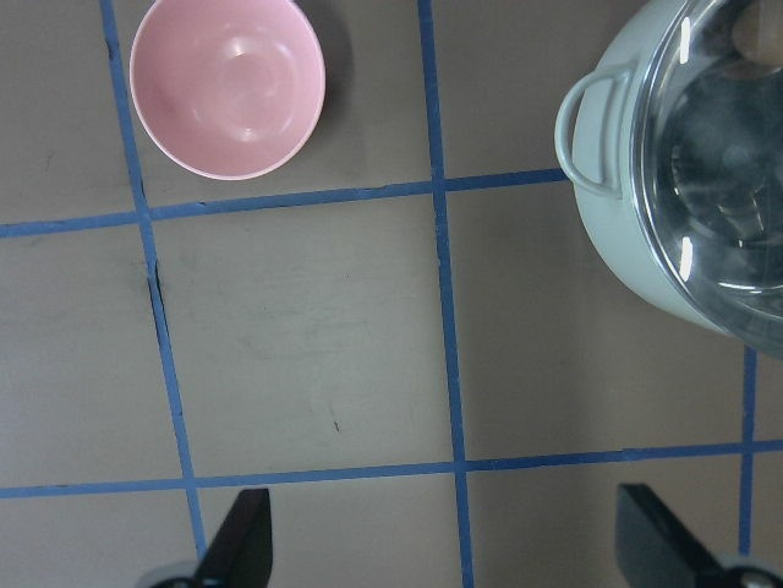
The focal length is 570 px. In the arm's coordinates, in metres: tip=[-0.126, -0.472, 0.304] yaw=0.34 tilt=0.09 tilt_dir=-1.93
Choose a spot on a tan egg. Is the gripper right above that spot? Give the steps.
Tan egg: at (756, 33)
Where the gripper would land: (432, 300)
Offset right in the picture ≈ 0.197 m
Offset up in the picture ≈ 0.181 m
Picture right, in the arm's axes = (cos(yaw), sin(yaw)) = (cos(0.34), sin(0.34)) = (0.943, 0.333)
Picture up, in the arm's axes = (-sin(yaw), cos(yaw)) = (-0.333, 0.943)
Move = offset right · picture right + offset up · picture up = 0.197 · (0.943, 0.333) + 0.181 · (-0.333, 0.943) = (0.125, 0.236) m
Target = tip + move = (-0.126, -0.472) + (0.125, 0.236) = (-0.001, -0.236) m
Length of the move = √(0.125² + 0.236²) = 0.267 m
Lined up (within 0.02 m)? 0.267 ≥ 0.02, so no
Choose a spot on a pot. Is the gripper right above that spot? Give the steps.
Pot: at (673, 165)
Where the gripper would land: (432, 300)
Offset right in the picture ≈ 0.167 m
Offset up in the picture ≈ 0.103 m
Picture right, in the arm's axes = (cos(yaw), sin(yaw)) = (cos(0.34), sin(0.34)) = (0.943, 0.333)
Picture up, in the arm's axes = (-sin(yaw), cos(yaw)) = (-0.333, 0.943)
Move = offset right · picture right + offset up · picture up = 0.167 · (0.943, 0.333) + 0.103 · (-0.333, 0.943) = (0.123, 0.153) m
Target = tip + move = (-0.126, -0.472) + (0.123, 0.153) = (-0.003, -0.319) m
Length of the move = √(0.123² + 0.153²) = 0.196 m
Lined up (within 0.02 m)? 0.196 ≥ 0.02, so no
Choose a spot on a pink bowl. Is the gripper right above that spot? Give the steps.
Pink bowl: at (229, 76)
Where the gripper would land: (432, 300)
Offset right in the picture ≈ -0.152 m
Offset up in the picture ≈ 0.174 m
Picture right, in the arm's axes = (cos(yaw), sin(yaw)) = (cos(0.34), sin(0.34)) = (0.943, 0.333)
Picture up, in the arm's axes = (-sin(yaw), cos(yaw)) = (-0.333, 0.943)
Move = offset right · picture right + offset up · picture up = -0.152 · (0.943, 0.333) + 0.174 · (-0.333, 0.943) = (-0.201, 0.113) m
Target = tip + move = (-0.126, -0.472) + (-0.201, 0.113) = (-0.327, -0.359) m
Length of the move = √((-0.201)² + 0.113²) = 0.231 m
Lined up (within 0.02 m)? 0.231 ≥ 0.02, so no
